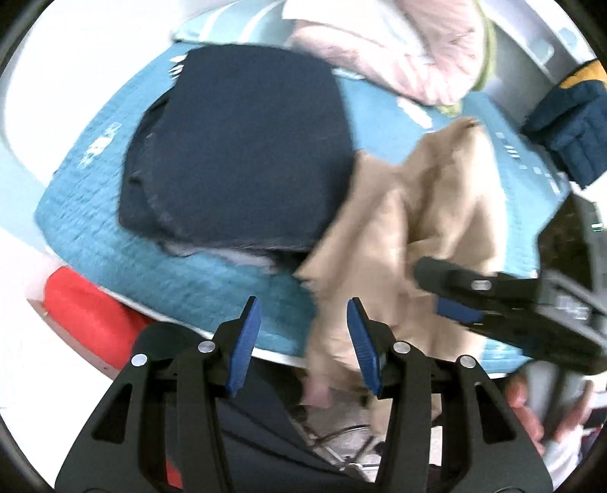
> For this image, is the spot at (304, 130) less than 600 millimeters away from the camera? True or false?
true
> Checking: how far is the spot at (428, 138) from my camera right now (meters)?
0.175
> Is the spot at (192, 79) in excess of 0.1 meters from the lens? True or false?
true
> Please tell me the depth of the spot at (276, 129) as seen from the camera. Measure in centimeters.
24.4
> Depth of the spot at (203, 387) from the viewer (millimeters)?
55
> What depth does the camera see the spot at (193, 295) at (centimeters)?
24.2
